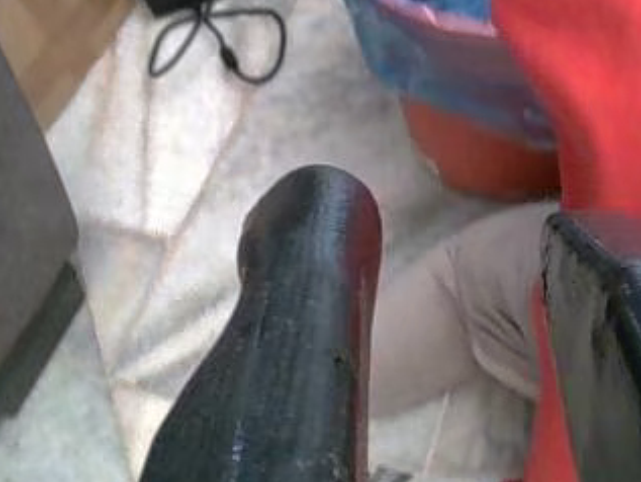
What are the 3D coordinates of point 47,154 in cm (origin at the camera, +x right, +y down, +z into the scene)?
(-20.0, -6.4, 62.4)

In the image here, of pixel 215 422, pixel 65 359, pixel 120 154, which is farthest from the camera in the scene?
pixel 120 154

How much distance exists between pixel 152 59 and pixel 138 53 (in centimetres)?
2.0

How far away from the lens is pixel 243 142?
31.51 inches

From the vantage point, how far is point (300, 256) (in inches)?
3.15

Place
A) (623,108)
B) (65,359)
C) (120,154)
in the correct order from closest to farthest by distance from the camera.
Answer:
1. (623,108)
2. (65,359)
3. (120,154)

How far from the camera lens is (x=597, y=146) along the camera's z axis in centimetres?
22.8

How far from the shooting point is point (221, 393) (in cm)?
6.5

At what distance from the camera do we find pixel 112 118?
0.840m

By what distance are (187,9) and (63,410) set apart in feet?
1.441

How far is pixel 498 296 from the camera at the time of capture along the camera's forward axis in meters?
0.557

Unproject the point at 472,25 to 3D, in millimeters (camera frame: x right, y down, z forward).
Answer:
(95, -135, 501)

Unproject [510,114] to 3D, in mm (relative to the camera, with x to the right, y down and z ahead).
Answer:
(135, -90, 569)

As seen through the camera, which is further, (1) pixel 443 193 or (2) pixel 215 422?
(1) pixel 443 193

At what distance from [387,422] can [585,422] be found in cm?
58.6

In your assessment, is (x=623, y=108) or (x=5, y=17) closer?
(x=623, y=108)

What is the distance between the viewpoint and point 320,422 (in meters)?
0.062

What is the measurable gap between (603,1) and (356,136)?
56.5 cm

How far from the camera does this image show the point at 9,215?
1.958ft

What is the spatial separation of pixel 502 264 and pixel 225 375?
1.667ft

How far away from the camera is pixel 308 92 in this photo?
0.818m

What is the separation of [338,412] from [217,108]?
78.3cm

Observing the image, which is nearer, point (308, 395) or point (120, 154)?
point (308, 395)
